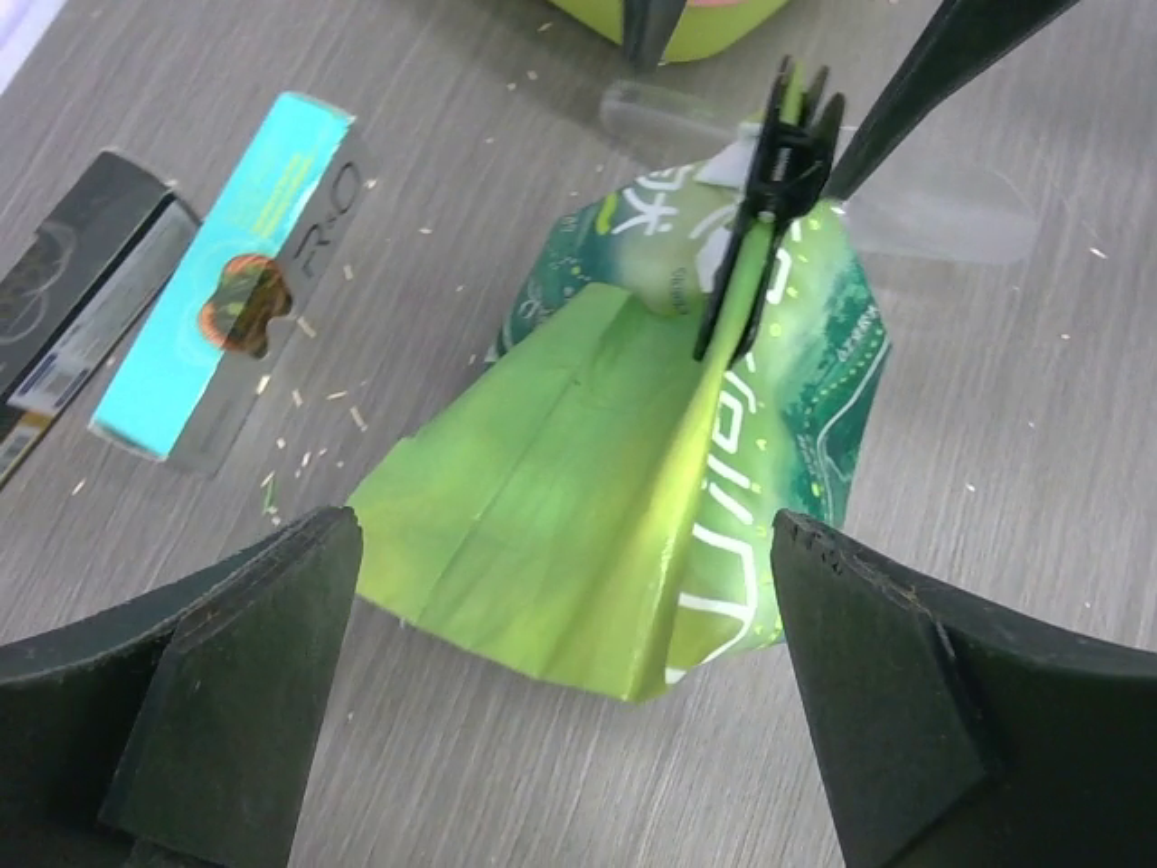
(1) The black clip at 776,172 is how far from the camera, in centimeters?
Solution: Approx. 18.7 cm.
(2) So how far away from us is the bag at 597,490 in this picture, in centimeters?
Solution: Approx. 19.3 cm.
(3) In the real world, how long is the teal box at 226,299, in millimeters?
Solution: Approx. 188 mm.
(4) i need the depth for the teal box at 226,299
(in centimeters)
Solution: Approx. 32.4 cm.
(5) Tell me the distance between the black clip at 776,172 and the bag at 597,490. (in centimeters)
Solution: Approx. 9.7 cm.
